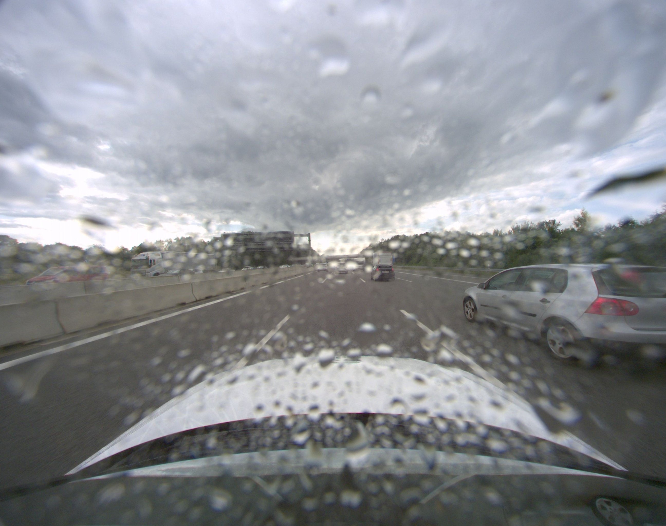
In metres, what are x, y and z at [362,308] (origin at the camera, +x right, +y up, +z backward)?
(0.85, -1.56, -8.35)

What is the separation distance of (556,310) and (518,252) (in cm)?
4802

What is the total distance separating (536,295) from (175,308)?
33.6ft

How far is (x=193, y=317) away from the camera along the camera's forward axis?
7.29m

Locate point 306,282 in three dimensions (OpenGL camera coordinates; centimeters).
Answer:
(-249, -171, -2016)

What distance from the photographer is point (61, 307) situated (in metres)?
5.71

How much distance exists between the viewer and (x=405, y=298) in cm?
1046

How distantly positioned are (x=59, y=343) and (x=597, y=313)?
29.2 ft

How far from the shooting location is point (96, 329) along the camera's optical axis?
608 cm

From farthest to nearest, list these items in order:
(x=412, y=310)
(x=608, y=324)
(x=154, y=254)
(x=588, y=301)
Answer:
(x=154, y=254), (x=412, y=310), (x=588, y=301), (x=608, y=324)

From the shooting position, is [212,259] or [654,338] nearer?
[654,338]

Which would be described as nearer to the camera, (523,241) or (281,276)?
(281,276)

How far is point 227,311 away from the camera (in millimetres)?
8059

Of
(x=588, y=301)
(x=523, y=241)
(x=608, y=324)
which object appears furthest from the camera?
(x=523, y=241)

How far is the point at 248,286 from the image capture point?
54.7 feet

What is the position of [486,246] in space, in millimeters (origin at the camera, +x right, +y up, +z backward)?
(27883, 2690, -46629)

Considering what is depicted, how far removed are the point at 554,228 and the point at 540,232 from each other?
1.98 meters

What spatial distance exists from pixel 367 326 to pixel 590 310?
12.7ft

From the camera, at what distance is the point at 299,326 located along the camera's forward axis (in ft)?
20.1

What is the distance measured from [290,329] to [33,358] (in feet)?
14.2

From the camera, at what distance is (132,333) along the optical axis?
5.82m

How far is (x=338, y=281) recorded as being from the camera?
2061 cm

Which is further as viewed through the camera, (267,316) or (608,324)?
(267,316)
